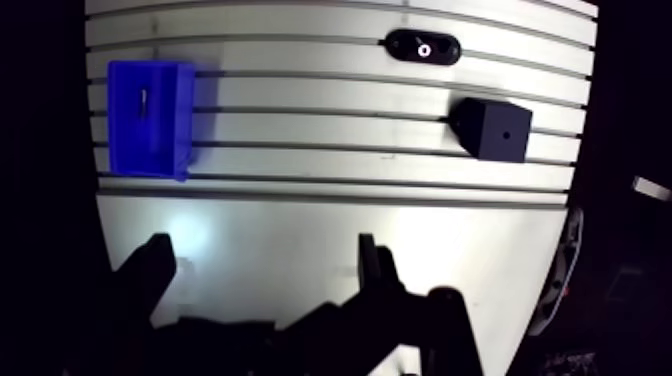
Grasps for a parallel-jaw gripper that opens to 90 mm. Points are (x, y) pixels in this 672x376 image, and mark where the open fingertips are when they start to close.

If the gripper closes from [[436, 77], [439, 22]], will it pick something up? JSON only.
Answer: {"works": true}

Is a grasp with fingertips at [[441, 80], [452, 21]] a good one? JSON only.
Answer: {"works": true}

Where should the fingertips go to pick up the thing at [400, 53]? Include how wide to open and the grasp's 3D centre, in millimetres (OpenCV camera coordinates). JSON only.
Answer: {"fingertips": [[421, 73], [430, 26]], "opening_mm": 65, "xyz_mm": [122, -193, 462]}

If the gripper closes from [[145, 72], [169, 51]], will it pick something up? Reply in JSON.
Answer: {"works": false, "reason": "off_balance"}

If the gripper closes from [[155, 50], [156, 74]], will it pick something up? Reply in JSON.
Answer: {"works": true}

